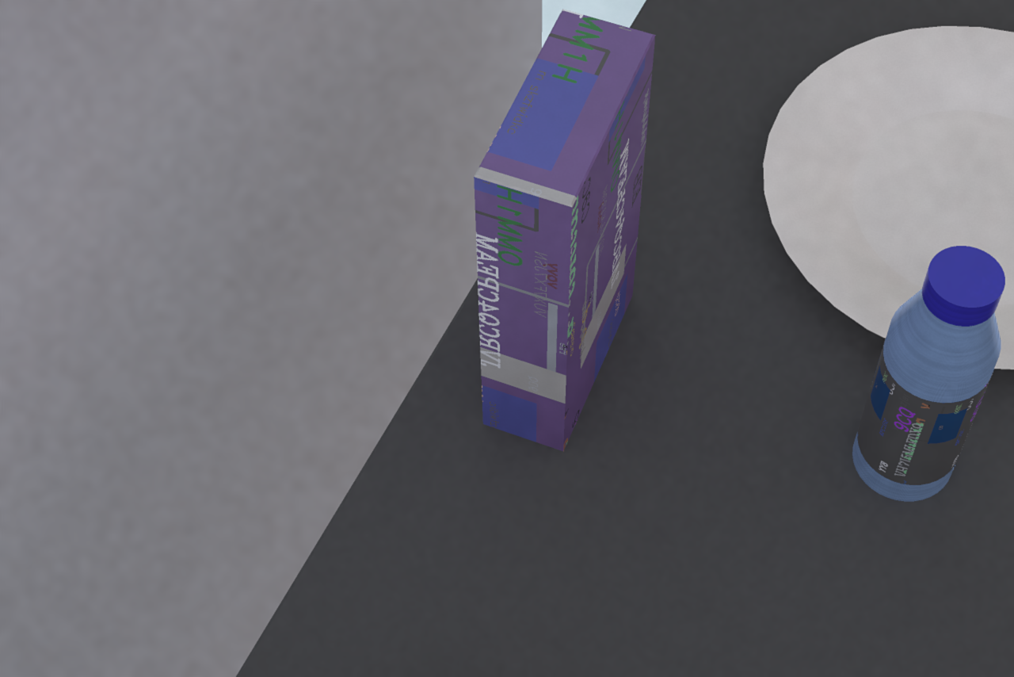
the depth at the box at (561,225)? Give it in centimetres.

67.3

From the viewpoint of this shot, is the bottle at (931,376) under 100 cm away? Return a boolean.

True

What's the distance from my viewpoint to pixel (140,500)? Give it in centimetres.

116.3

